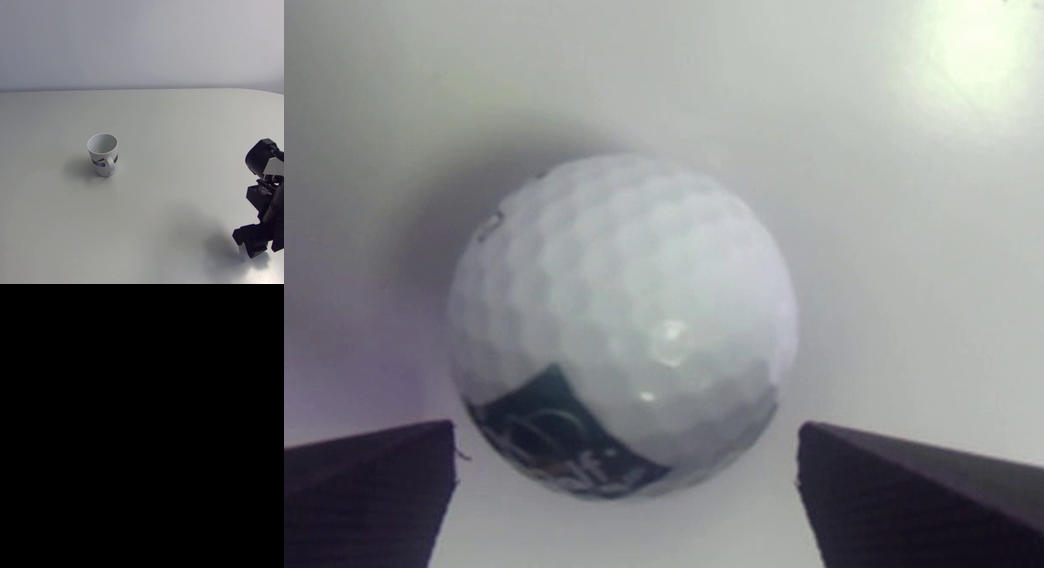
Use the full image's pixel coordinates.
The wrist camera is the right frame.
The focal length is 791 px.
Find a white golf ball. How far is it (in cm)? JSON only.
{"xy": [621, 318], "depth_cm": 9.5}
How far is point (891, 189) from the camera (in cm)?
11.5
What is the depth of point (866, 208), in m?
0.12
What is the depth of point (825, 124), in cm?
11.2
